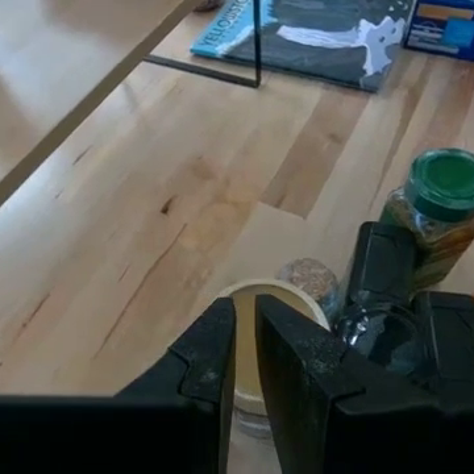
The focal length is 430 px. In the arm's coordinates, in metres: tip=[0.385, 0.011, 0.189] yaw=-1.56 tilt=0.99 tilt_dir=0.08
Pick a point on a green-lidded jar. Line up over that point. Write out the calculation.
Green-lidded jar: pixel (441, 199)
Where the gripper would land: (250, 454)
Error right in the picture ≈ 0.110 m
Error up in the picture ≈ 0.103 m
Picture right, in the arm's axes = (cos(yaw), sin(yaw)) = (cos(-1.56), sin(-1.56)) = (0.011, -1.000)
Picture up, in the arm's axes = (-sin(yaw), cos(yaw)) = (1.000, 0.011)
Move = error right × picture right + error up × picture up = 0.110 × (0.011, -1.000) + 0.103 × (1.000, 0.011) = (0.104, -0.109) m
Target = tip + move = (0.385, 0.011) + (0.104, -0.109) = (0.489, -0.098) m
Length of the move = √(0.104² + (-0.109)²) = 0.151 m
Already lined up (within 0.02 m)? 0.151 ≥ 0.02, so no
